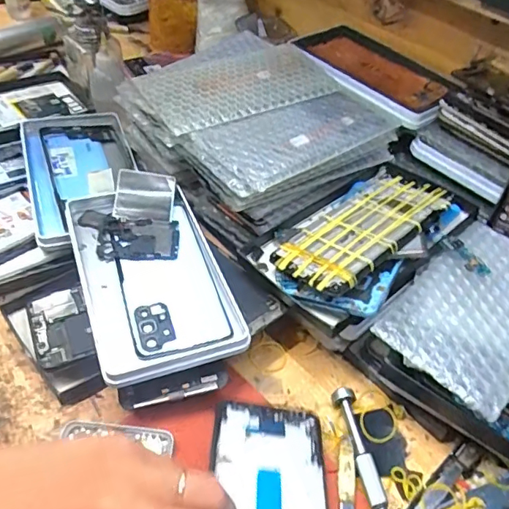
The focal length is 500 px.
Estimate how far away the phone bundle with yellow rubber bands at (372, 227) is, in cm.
40.8
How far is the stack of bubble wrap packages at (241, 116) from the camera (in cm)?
47.1
